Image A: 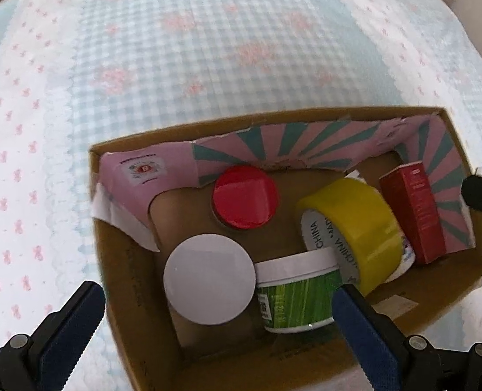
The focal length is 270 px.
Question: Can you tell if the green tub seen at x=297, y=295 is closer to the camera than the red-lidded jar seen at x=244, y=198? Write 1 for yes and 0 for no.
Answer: 1

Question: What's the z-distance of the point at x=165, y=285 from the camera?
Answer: Approximately 17.9 cm.

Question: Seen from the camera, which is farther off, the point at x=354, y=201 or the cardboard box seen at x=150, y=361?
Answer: The point at x=354, y=201 is farther.

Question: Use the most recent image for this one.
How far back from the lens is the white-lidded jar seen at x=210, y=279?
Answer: 18.4 cm.

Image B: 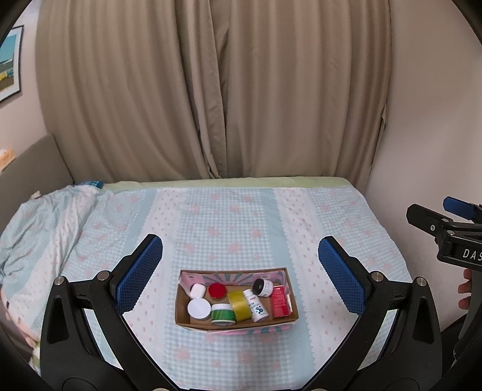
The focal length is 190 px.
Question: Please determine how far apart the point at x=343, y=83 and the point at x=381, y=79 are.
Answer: I get 27.7 cm.

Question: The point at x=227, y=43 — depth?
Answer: That's 65.1 cm.

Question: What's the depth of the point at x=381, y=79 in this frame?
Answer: That's 66.7 cm.

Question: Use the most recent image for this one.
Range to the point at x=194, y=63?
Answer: Roughly 64.3 cm from the viewpoint.

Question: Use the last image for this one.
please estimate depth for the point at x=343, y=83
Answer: Close to 71.3 cm.

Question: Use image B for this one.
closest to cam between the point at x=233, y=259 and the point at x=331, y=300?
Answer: The point at x=331, y=300 is in front.

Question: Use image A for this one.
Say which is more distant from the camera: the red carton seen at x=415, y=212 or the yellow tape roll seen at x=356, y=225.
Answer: The red carton is deeper.

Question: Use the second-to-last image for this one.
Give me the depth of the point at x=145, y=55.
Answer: 27.6 cm.

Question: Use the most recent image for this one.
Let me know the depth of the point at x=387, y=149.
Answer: It's roughly 79.4 cm from the lens.

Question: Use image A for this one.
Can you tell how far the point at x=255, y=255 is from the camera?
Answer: Roughly 22.9 cm.

